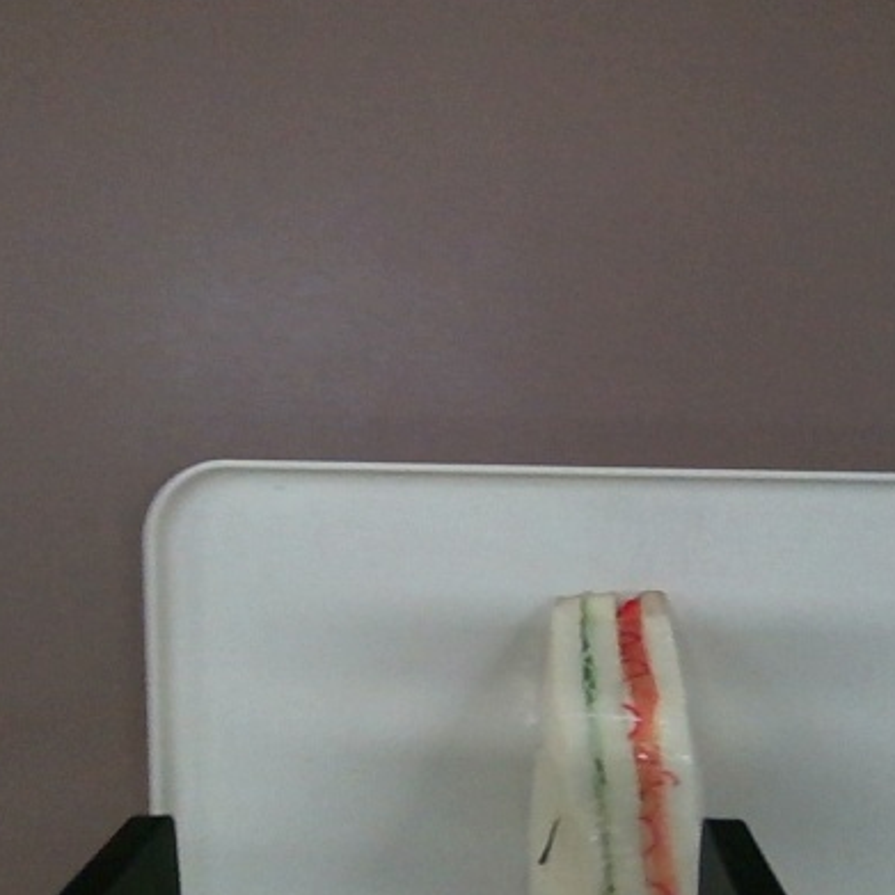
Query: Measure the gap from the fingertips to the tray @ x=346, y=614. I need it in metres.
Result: I'd put it at 0.222 meters.
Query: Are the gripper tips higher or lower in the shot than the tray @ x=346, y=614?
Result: In the shot, the gripper tips appear lower than the tray @ x=346, y=614.
